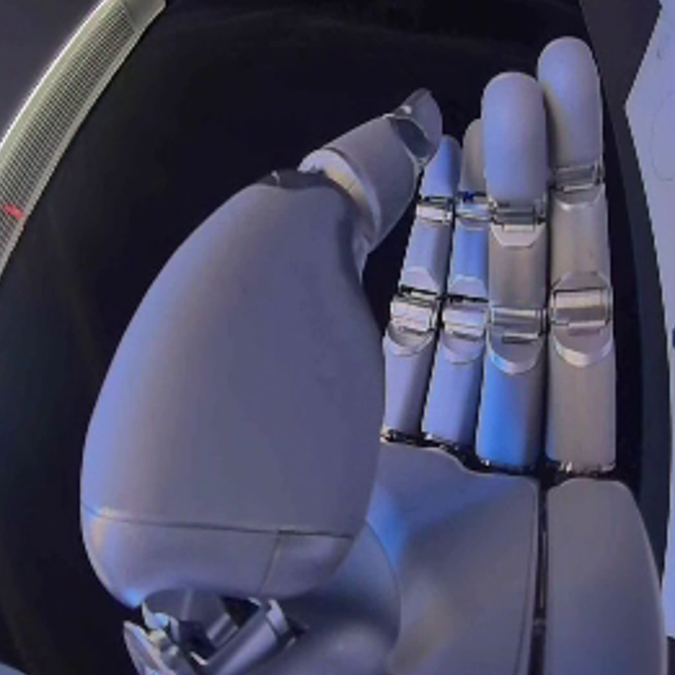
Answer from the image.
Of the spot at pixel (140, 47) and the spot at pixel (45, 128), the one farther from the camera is the spot at pixel (140, 47).
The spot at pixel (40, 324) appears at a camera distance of 72.5 cm.
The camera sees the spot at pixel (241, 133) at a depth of 69.1 cm.
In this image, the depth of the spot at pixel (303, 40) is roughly 72.0 cm.
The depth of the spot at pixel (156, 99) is 83.4 cm.
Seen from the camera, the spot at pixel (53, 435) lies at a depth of 63.9 cm.
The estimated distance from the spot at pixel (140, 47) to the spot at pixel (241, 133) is 77.0 cm.
